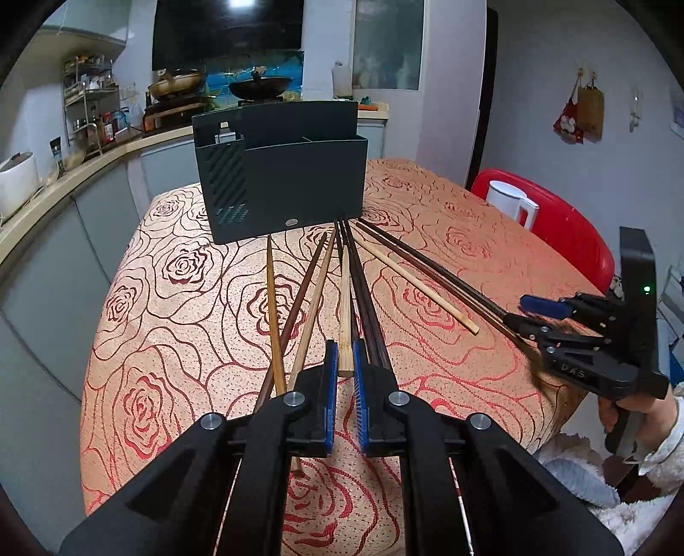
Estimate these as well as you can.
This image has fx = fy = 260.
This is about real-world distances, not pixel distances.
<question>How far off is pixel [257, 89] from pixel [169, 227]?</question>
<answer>0.992 m</answer>
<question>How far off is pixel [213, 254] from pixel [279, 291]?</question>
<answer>0.112 m</answer>
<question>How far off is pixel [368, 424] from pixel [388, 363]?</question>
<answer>0.116 m</answer>
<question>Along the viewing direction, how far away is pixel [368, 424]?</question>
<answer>0.071 m</answer>
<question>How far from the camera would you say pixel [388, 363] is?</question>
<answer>0.184 m</answer>
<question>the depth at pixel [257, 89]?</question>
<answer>0.920 m</answer>
